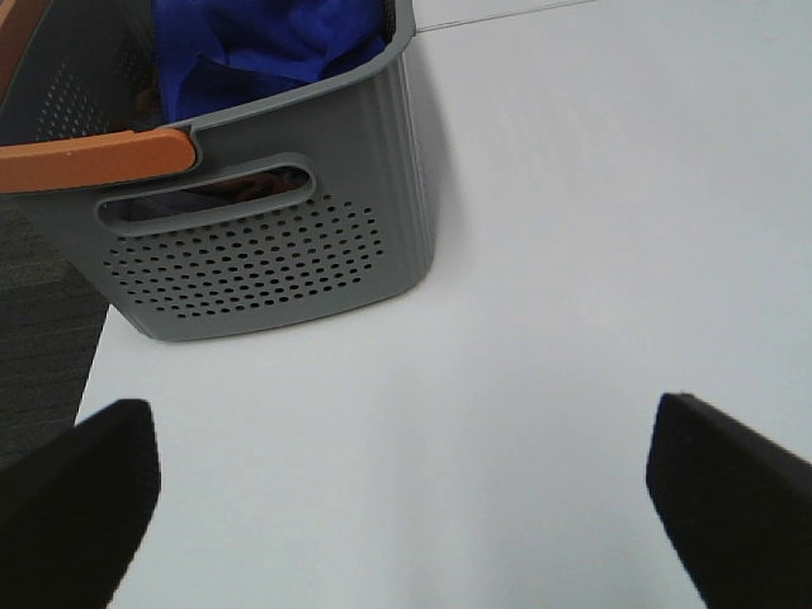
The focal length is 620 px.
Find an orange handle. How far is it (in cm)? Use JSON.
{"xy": [102, 157], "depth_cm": 30.8}
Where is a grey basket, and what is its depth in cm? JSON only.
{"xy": [253, 265], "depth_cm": 39.8}
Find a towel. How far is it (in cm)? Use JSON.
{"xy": [253, 50], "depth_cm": 57.7}
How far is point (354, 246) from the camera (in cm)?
40.4
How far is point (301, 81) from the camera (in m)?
0.507
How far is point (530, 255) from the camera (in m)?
0.470
